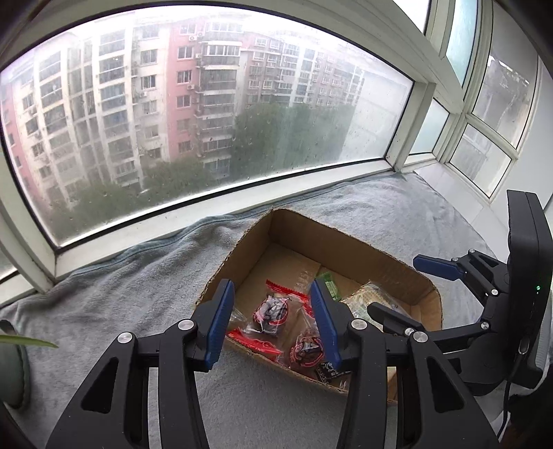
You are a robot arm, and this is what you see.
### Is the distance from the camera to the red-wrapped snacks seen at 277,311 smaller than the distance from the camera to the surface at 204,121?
yep

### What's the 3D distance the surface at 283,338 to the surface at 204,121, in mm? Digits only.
267

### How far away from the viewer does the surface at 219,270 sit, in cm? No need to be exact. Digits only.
19

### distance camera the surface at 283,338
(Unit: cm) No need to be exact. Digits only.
19

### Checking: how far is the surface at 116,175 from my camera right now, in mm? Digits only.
208

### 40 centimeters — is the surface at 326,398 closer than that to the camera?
yep

